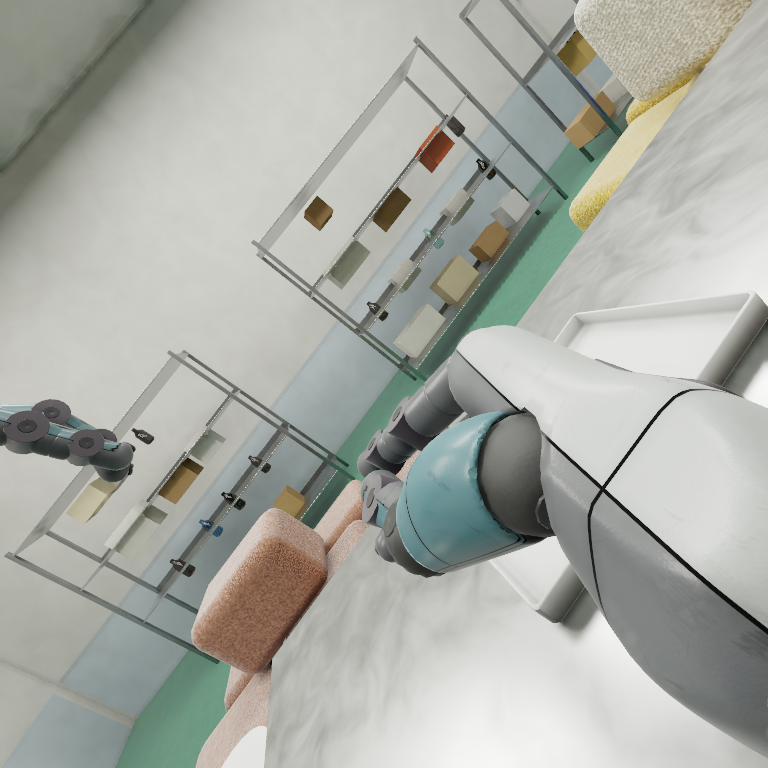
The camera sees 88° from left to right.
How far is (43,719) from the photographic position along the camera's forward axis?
3846 millimetres

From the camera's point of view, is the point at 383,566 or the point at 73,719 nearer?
the point at 383,566

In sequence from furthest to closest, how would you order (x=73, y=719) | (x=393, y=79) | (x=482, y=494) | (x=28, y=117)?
(x=73, y=719) > (x=28, y=117) > (x=393, y=79) > (x=482, y=494)

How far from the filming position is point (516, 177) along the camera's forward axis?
15.783ft

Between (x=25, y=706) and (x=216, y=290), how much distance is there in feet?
14.784

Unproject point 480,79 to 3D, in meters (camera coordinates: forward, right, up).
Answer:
(4.616, 1.131, 3.569)

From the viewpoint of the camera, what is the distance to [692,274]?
356 mm

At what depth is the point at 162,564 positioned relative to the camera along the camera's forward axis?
430.3cm

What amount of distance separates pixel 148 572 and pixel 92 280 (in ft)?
10.242

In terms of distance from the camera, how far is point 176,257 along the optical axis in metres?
4.082

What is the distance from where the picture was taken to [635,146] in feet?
4.471

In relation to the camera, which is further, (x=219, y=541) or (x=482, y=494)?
(x=219, y=541)

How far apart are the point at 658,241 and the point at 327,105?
488.1cm

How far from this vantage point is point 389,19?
4.339m

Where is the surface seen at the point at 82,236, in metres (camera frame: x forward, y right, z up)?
(3.886, -2.975, 1.455)

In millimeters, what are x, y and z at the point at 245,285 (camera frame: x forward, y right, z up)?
(4250, -1495, 1063)

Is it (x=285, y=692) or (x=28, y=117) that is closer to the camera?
(x=285, y=692)

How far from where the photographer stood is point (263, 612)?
4.333ft

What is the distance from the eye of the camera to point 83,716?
13.408 ft

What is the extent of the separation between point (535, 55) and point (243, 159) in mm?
3711

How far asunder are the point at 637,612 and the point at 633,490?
0.064ft

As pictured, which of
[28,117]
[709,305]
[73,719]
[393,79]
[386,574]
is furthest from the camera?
[73,719]

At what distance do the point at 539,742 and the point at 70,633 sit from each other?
5.754 meters
